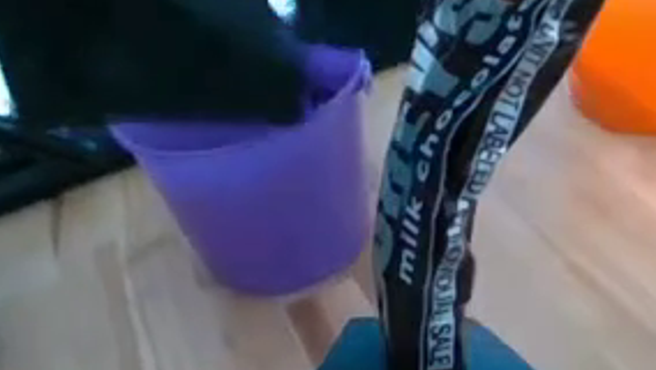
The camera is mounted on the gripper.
camera range to the dark brown wrapped candy near column 470, row 112:
0.081m.
Euclidean distance the spot at column 158, row 86 to the dark brown wrapped candy near column 470, row 112:
0.078m.
the spot at column 421, row 364 camera range:
0.085m.
depth of the spot at column 158, row 86:
0.143m.
Distance (the spot at column 232, row 262, the spot at column 421, row 364):
0.364m.
the spot at column 232, row 262 observed depth:
0.441m.
the spot at column 306, row 193 range from camera:
0.410m.
depth at the spot at column 539, row 327:
0.389m.
